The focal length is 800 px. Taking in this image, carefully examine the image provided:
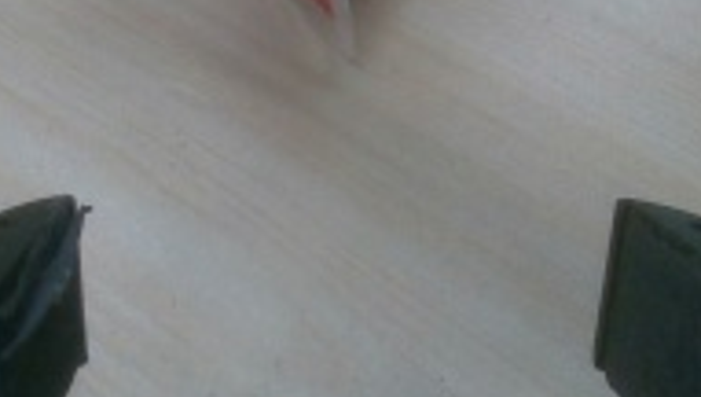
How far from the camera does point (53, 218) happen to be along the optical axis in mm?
78

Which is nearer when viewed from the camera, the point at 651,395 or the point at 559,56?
the point at 651,395

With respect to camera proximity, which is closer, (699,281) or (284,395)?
(699,281)

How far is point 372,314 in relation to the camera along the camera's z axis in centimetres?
14.2

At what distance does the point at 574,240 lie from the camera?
152 millimetres

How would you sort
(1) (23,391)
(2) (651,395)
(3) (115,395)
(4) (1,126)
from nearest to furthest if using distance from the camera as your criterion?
(1) (23,391), (2) (651,395), (3) (115,395), (4) (1,126)

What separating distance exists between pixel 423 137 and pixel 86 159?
6.7cm

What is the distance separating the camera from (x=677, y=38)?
0.180 m

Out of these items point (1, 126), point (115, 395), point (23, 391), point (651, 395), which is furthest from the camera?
point (1, 126)

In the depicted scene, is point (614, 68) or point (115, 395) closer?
point (115, 395)

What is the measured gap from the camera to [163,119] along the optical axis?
16.0 cm

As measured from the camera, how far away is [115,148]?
15.6cm

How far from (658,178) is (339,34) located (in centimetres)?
7.0

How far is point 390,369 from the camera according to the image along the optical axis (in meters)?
0.137

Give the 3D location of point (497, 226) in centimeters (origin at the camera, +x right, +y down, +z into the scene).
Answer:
(2.7, 0.5, 15.3)

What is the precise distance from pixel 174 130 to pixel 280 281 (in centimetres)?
4.0

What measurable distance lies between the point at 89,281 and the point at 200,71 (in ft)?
0.169

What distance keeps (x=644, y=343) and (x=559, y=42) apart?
0.331 feet

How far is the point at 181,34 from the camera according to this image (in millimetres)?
172

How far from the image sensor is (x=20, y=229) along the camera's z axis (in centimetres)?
7.6

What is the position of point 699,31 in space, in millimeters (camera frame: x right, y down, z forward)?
(75, -36, 181)

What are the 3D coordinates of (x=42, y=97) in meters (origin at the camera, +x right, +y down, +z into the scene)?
(-0.065, -0.021, 0.161)

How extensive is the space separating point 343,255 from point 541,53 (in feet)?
0.214
